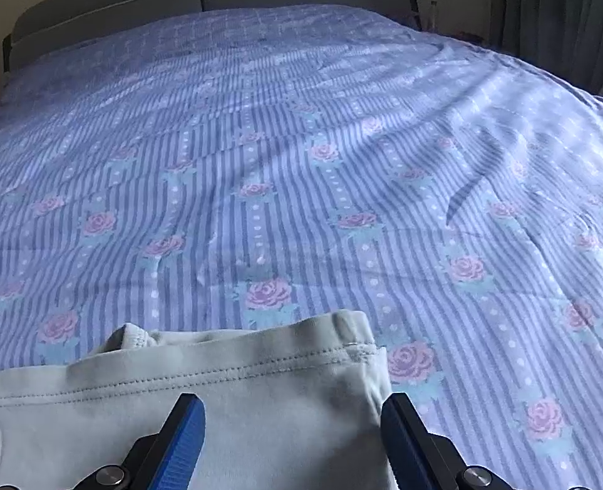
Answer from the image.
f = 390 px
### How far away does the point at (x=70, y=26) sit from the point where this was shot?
1246 mm

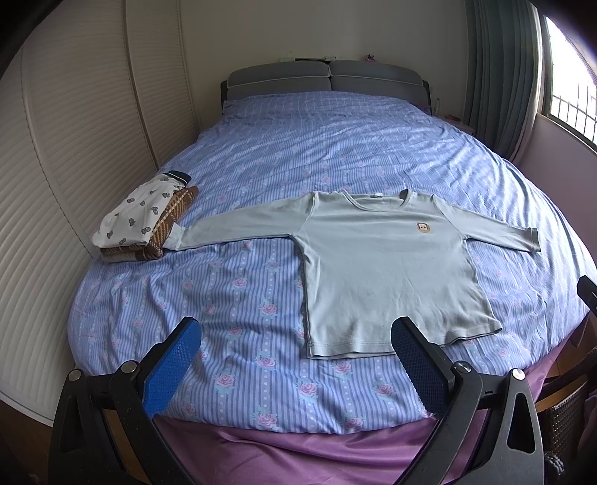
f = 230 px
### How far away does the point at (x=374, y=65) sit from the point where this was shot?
1444 mm

